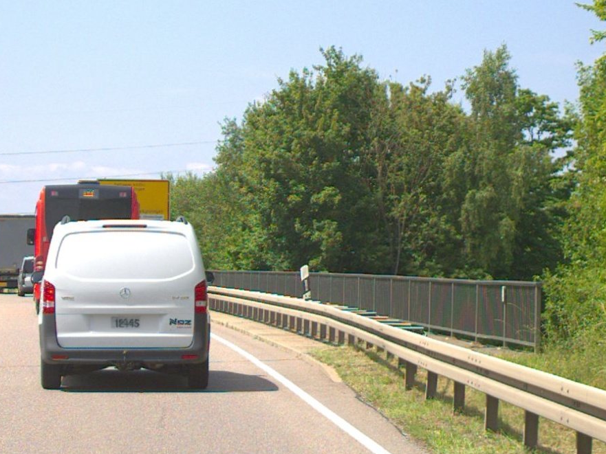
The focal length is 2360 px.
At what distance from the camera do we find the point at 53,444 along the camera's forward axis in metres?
18.4

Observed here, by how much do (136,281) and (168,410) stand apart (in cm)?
258

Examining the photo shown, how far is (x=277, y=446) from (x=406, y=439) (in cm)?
118

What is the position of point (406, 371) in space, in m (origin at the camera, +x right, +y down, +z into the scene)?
(1.24, 1.72, 28.16)

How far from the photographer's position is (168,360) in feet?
81.2

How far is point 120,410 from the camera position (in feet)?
73.5

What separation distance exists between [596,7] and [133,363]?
8241mm

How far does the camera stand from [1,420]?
68.9 ft

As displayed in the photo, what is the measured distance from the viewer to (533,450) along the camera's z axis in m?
17.8

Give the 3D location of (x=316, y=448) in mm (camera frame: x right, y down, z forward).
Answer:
(104, 1710, 18258)

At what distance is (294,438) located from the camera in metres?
19.4

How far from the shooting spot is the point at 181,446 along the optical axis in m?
18.5

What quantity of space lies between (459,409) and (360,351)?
982 cm

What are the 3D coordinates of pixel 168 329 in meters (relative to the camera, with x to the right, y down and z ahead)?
(-1.41, 1.07, 24.67)

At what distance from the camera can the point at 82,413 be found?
2202 cm

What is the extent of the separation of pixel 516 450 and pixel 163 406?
6.07 metres

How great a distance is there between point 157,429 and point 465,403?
12.3ft

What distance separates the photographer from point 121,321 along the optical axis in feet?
80.8
